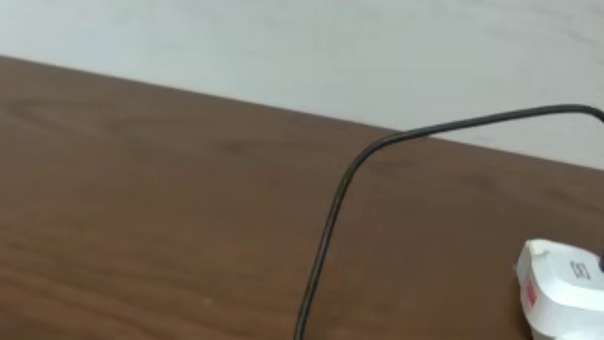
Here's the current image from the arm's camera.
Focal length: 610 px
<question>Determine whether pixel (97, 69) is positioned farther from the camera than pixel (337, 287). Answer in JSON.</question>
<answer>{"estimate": true}</answer>
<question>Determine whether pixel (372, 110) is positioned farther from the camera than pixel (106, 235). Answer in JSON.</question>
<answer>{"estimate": true}</answer>
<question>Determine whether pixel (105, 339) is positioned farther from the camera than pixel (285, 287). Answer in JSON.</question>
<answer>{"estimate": false}</answer>
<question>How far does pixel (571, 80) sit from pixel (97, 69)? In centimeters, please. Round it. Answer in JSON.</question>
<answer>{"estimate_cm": 48}</answer>
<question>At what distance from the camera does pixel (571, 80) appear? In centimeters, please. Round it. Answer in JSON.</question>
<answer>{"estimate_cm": 58}</answer>
